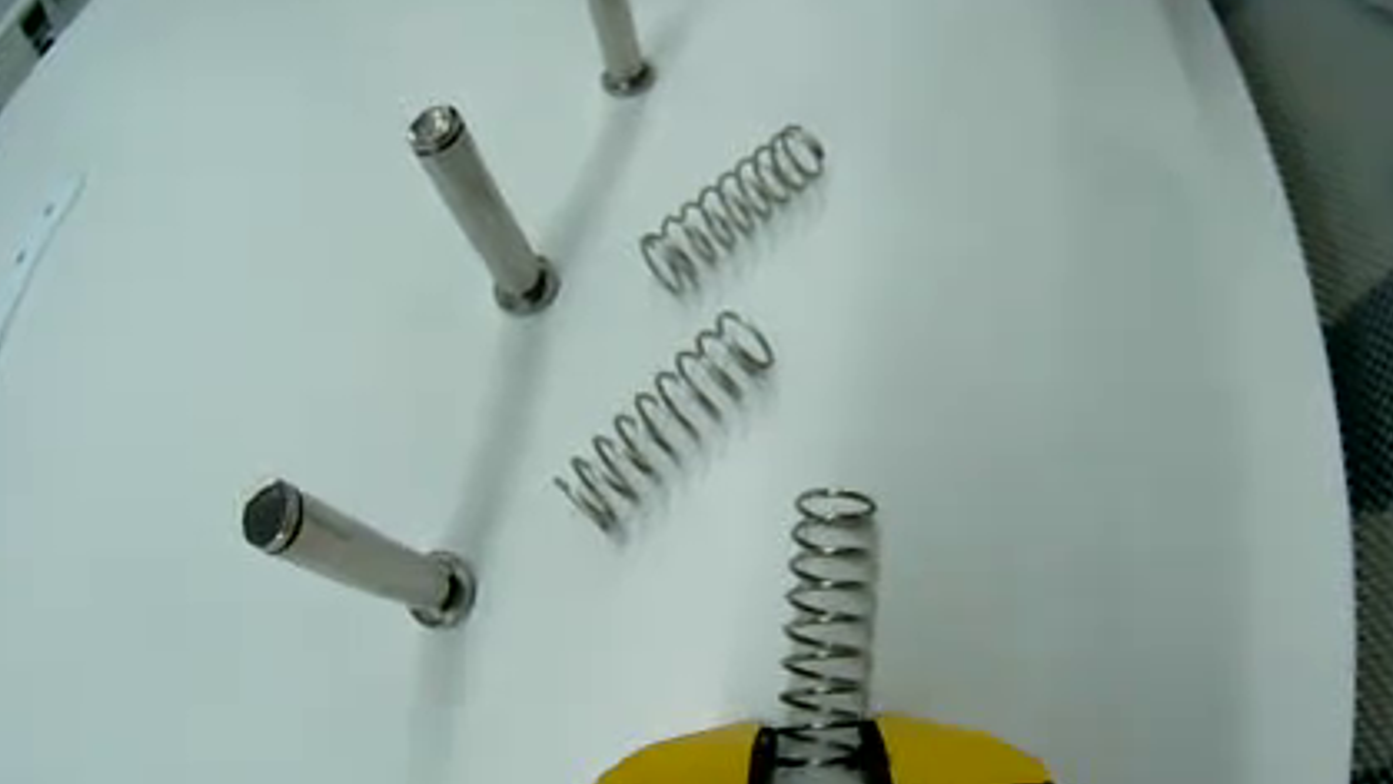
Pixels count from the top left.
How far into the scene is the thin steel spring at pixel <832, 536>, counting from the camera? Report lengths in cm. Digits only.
14.2
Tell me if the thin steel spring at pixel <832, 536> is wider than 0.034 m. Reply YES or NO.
NO
